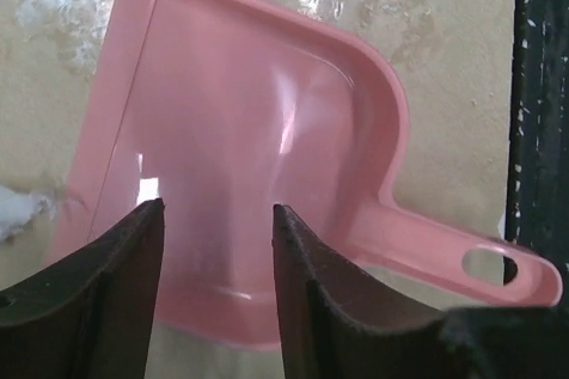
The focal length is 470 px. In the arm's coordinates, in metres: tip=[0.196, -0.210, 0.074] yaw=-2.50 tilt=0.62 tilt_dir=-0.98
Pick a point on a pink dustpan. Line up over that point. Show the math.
Pink dustpan: pixel (233, 107)
Where the gripper would land: (218, 163)
Error right in the picture ≈ 0.006 m
Error up in the picture ≈ 0.025 m
Picture right, in the arm's axes = (cos(yaw), sin(yaw)) = (cos(-2.50), sin(-2.50)) = (-0.801, -0.598)
Picture up, in the arm's axes = (-sin(yaw), cos(yaw)) = (0.598, -0.801)
Move = error right × picture right + error up × picture up = 0.006 × (-0.801, -0.598) + 0.025 × (0.598, -0.801) = (0.010, -0.024) m
New position = tip + move = (0.196, -0.210) + (0.010, -0.024) = (0.206, -0.234) m
Length of the move = √(0.010² + (-0.024)²) = 0.026 m
Lined up before moving (within 0.02 m)? 0.026 ≥ 0.02, so no
